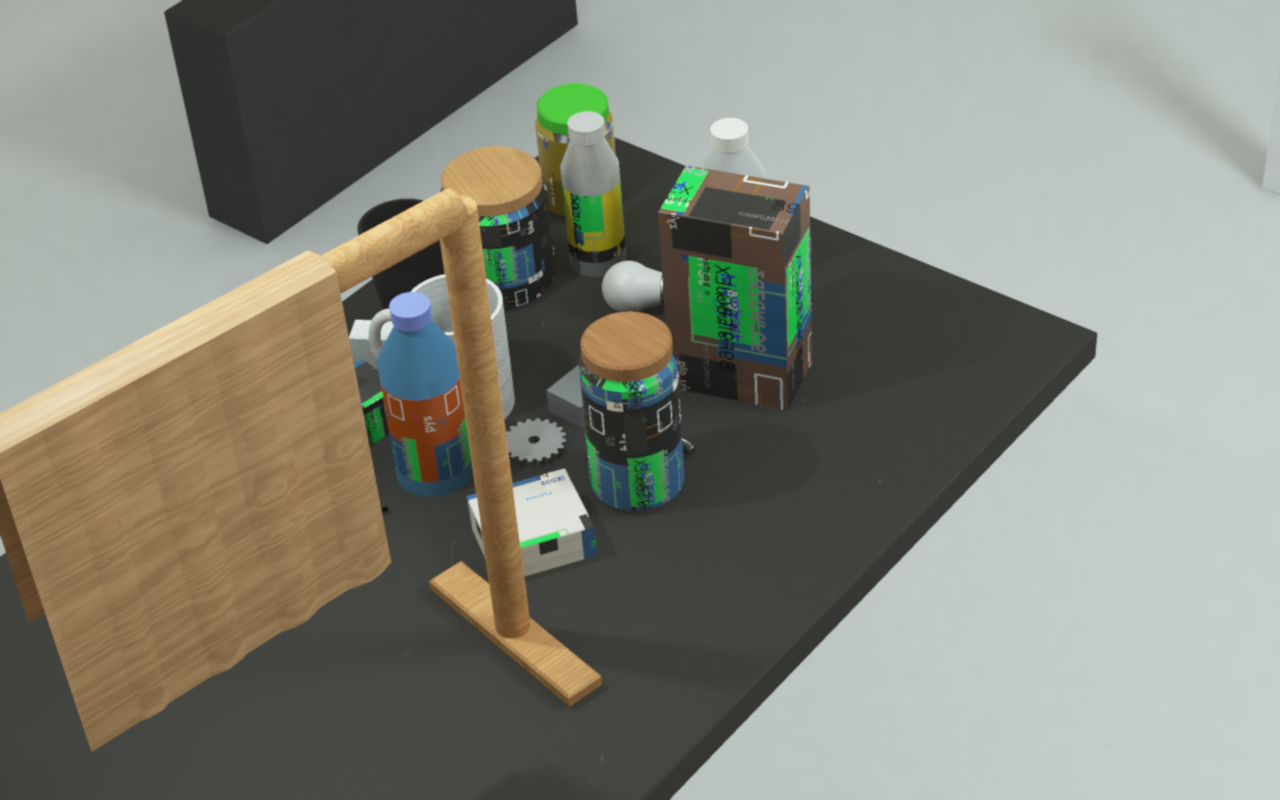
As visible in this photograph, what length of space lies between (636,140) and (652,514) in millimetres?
1704

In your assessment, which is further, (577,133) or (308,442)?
(577,133)

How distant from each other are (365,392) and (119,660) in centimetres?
47.8

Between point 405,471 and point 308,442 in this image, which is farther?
point 405,471

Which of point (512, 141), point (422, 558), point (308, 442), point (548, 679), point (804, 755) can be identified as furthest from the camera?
point (512, 141)

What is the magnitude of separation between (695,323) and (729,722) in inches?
13.65

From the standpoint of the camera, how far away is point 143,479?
4.434 feet

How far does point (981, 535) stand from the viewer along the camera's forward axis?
2761 millimetres

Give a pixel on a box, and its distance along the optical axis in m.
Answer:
(546, 522), 1.733 m

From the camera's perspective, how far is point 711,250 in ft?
5.837

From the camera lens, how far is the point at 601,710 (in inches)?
64.24

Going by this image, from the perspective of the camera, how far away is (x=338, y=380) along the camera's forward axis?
55.84 inches

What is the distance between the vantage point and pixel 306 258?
1.386 metres

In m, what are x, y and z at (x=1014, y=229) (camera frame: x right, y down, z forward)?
(0.509, -0.232, 3.204)

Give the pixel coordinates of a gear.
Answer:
(543, 446)

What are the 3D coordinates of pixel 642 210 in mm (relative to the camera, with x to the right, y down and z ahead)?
(2, -167, 2072)

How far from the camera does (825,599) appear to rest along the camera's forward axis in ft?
5.577

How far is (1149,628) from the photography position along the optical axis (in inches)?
103.67

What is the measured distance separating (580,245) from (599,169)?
0.257 feet
